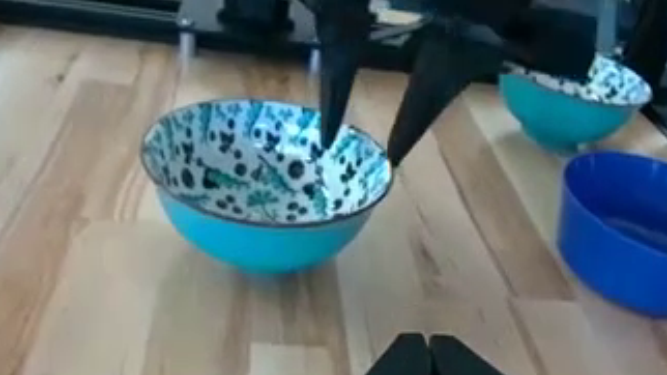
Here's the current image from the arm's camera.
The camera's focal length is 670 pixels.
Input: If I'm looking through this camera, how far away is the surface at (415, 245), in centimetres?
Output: about 38.3 cm
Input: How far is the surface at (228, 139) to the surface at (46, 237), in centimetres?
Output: about 10.5 cm
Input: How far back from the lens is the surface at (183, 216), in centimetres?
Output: about 29.8 cm
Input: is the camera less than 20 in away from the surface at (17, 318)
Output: yes
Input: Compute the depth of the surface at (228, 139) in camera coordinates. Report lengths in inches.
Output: about 14.8 in
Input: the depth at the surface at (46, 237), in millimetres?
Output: about 342 mm
